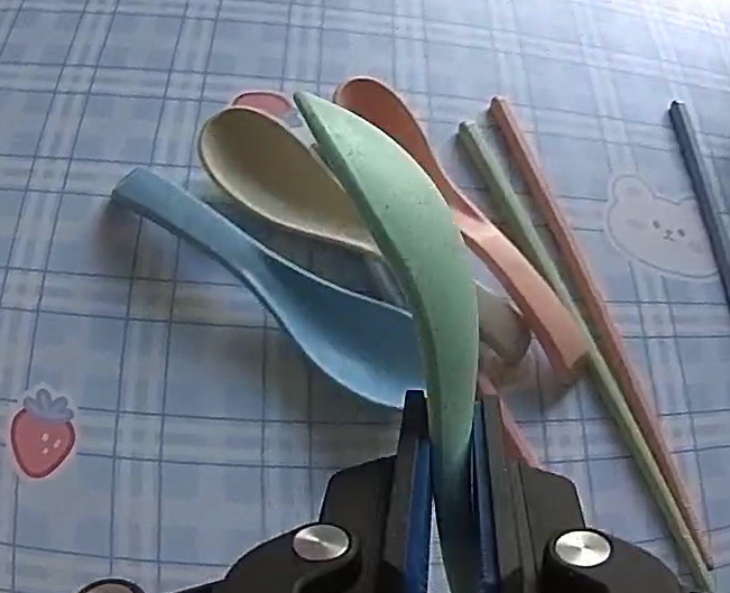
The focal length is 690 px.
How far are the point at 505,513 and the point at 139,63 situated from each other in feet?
0.88

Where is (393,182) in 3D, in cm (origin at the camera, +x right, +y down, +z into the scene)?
(0.4, -1.9, 11.1)

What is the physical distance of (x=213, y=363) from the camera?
9.39 inches

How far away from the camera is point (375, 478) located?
96 mm

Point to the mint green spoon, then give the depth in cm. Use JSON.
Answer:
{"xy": [413, 252], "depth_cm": 10.9}

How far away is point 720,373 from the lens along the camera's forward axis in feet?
0.88

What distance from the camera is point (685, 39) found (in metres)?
0.36

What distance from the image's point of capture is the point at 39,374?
22.5 centimetres

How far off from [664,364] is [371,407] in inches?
4.88

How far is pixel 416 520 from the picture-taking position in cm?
8.3

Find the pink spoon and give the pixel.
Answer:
[470, 220]

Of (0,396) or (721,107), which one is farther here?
(721,107)

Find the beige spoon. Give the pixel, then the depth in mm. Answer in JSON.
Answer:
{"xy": [274, 185], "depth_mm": 258}

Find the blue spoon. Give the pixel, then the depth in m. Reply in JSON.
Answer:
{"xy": [292, 292], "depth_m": 0.242}

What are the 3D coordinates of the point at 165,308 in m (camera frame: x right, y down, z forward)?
(-0.072, 0.005, 0.244)

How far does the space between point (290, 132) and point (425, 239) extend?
165mm

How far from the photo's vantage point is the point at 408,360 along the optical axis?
237 mm

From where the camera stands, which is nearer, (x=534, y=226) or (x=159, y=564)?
(x=159, y=564)

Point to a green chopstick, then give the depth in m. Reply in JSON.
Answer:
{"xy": [571, 313], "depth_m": 0.265}

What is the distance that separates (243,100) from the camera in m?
0.29

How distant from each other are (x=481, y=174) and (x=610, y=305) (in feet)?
0.26

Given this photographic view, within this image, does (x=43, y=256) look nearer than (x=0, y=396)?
No
